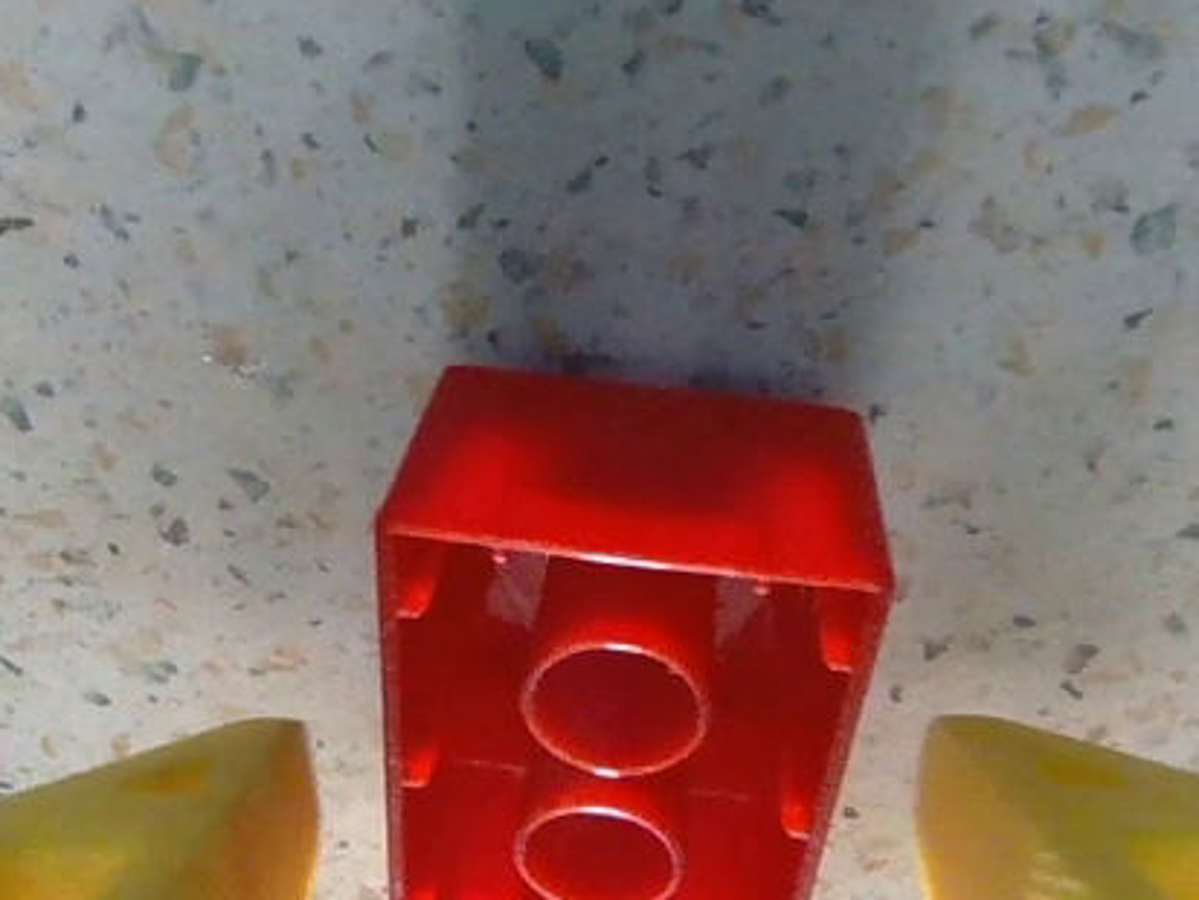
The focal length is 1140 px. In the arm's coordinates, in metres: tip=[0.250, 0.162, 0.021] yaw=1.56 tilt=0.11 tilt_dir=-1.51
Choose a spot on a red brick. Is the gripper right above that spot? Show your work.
Red brick: at (631, 724)
Where the gripper would land: (616, 776)
Error right in the image ≈ 0.002 m
Error up in the image ≈ 0.015 m
Image right, in the arm's axes = (cos(yaw), sin(yaw)) = (cos(1.56), sin(1.56)) = (0.011, 1.000)
Image up, in the arm's axes = (-sin(yaw), cos(yaw)) = (-1.000, 0.011)
Move = error right × image right + error up × image up = 0.002 × (0.011, 1.000) + 0.015 × (-1.000, 0.011) = (-0.015, 0.002) m
Goal = tip + move = (0.250, 0.162) + (-0.015, 0.002) = (0.235, 0.164) m
Length of the move = √((-0.015)² + 0.002²) = 0.015 m
Lined up (within 0.02 m)? 0.015 < 0.02, so yes
